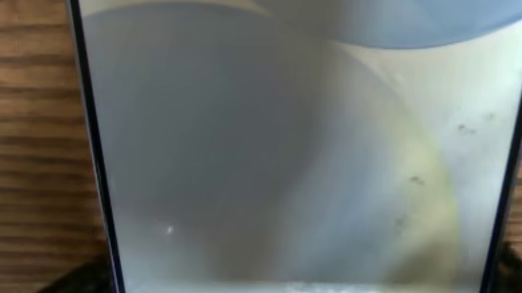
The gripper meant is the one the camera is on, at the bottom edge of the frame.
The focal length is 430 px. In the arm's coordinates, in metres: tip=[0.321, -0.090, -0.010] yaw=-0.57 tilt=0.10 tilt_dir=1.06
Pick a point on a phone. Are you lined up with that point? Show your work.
Phone: pixel (310, 28)
Where the gripper would land: (273, 287)
Gap right in the image ≈ 0.006 m
Gap up in the image ≈ 0.056 m
Image right, in the arm's axes = (cos(yaw), sin(yaw)) = (cos(-0.57), sin(-0.57)) = (0.842, -0.540)
Image up, in the arm's axes = (-sin(yaw), cos(yaw)) = (0.540, 0.842)
Move = gap right * image right + gap up * image up = 0.006 * (0.842, -0.540) + 0.056 * (0.540, 0.842) = (0.035, 0.044) m
Target = tip + move = (0.321, -0.090) + (0.035, 0.044) = (0.356, -0.046) m
Length of the move = sqrt(0.035^2 + 0.044^2) = 0.056 m
Lined up (within 0.02 m)? 0.056 >= 0.02, so no
